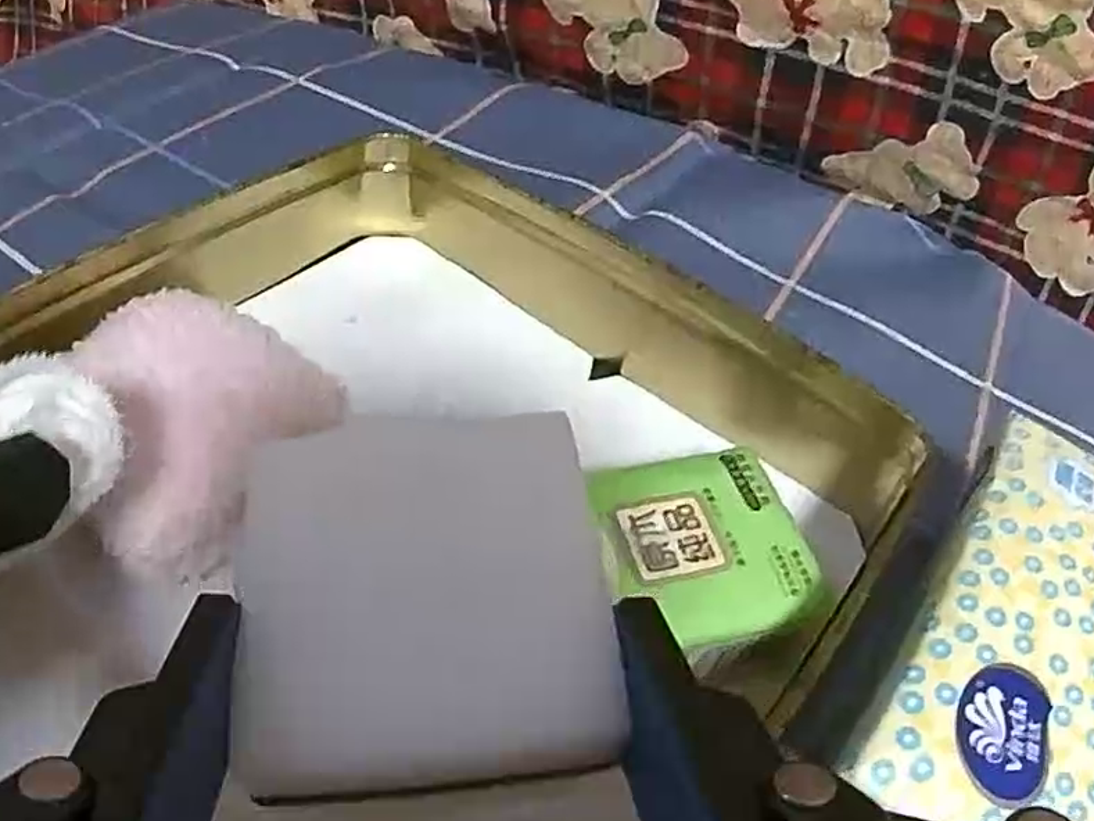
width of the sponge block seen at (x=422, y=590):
51 mm
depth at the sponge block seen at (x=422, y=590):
116 mm
